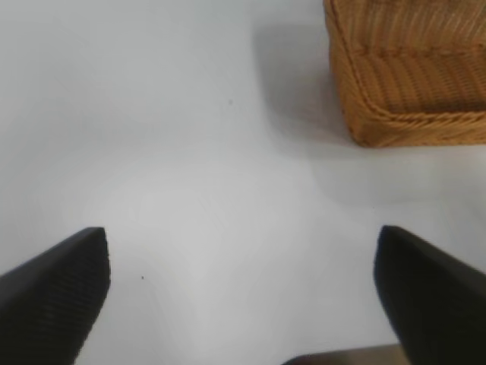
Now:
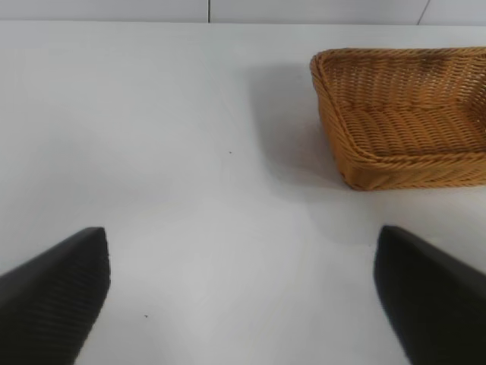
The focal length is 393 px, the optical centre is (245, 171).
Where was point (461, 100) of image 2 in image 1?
[483, 46]
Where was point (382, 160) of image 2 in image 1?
[396, 119]
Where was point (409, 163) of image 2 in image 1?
[426, 122]
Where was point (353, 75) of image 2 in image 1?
[369, 15]
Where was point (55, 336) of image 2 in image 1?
on the gripper
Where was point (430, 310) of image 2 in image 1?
on the gripper
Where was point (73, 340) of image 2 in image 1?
on the gripper
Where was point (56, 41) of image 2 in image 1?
out of view
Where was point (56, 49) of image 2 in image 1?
out of view
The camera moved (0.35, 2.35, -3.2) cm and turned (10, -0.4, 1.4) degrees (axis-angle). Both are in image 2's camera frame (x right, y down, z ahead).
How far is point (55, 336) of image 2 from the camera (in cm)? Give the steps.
In image 1: it moves with the camera, so can't triangulate
Estimated depth: about 9.3 cm
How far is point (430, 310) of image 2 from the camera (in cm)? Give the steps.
In image 1: it moves with the camera, so can't triangulate
Estimated depth: about 9.4 cm
